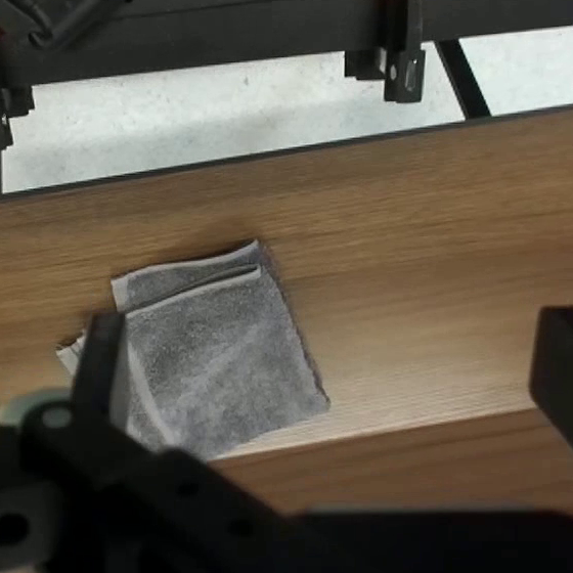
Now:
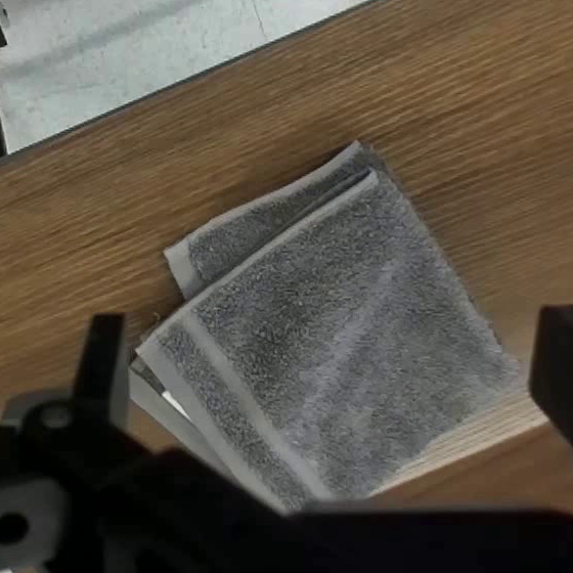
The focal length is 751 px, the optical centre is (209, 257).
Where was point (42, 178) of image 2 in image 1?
[39, 215]
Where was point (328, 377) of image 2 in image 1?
[201, 383]
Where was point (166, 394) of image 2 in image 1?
hidden
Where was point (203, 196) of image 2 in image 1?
[145, 249]
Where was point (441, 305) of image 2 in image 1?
[286, 356]
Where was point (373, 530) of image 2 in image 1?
on the gripper
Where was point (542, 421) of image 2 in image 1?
[340, 437]
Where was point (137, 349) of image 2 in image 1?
[78, 338]
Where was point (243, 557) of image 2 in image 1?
on the gripper
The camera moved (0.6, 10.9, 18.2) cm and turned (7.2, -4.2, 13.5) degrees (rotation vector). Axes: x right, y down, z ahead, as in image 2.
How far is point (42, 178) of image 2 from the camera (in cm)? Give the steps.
Same point in image 1: (39, 215)
Lens distortion: small
With the camera's turn undone = (39, 215) rotated by (-7.2, 4.2, -13.5) degrees = (101, 343)
Disparity in y = 343 - 178 = 165 px
Pixels from centre = 343 - 257 = 86 px
Depth = (focal length · move down - pixels from centre · move ahead) / disparity = (751 · 10.9 - 86 · 18.2) / 165 = (8185.9 - 1565.2) / 165 = 6620.7 / 165 = 40.1 cm
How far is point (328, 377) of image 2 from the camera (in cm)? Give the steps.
Same point in image 1: (201, 383)
Lens distortion: small
With the camera's turn undone = (201, 383) rotated by (-7.2, 4.2, -13.5) degrees = (298, 474)
Disparity in y = 474 - 377 = 97 px
Pixels from centre = 474 - 257 = 217 px
Depth = (focal length · move down - pixels from centre · move ahead) / disparity = (751 · 10.9 - 217 · 18.2) / 97 = (8185.9 - 3949.4) / 97 = 4236.5 / 97 = 43.7 cm
